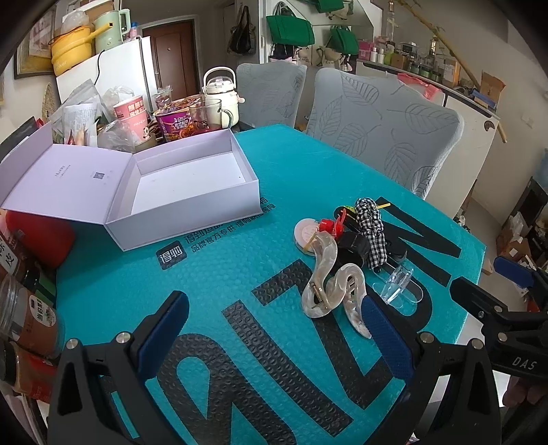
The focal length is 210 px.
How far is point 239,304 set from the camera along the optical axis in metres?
0.201

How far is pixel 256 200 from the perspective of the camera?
0.895ft

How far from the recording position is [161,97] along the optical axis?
60.3 centimetres

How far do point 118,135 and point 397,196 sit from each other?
1.840ft

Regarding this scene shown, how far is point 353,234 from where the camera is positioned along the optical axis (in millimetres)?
214

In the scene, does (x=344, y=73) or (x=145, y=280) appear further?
(x=344, y=73)

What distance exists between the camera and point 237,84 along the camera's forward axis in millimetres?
861

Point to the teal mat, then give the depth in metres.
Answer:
(239, 259), 0.238 metres

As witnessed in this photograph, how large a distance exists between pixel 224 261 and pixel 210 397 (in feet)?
0.490

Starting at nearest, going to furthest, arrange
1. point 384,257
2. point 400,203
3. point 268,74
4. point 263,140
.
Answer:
point 384,257 → point 400,203 → point 263,140 → point 268,74

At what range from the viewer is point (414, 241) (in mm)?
249

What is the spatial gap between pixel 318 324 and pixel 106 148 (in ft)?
1.650

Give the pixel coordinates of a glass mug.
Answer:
(210, 114)

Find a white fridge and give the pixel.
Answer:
(113, 68)

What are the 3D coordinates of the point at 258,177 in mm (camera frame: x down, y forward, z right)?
(-94, 352, -24)

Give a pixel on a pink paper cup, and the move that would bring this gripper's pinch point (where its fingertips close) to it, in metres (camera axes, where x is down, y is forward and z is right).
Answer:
(132, 114), offset (-0.312, 0.225, -0.333)

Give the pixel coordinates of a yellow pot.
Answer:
(70,49)

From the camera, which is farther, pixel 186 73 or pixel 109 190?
pixel 186 73

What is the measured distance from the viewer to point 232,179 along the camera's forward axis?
1.122ft

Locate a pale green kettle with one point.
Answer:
(109, 29)

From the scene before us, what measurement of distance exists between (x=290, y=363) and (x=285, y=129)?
1.599ft

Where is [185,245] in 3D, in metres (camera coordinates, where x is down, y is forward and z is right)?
(0.018, 0.253, -0.111)

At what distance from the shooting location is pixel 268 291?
21.1 cm
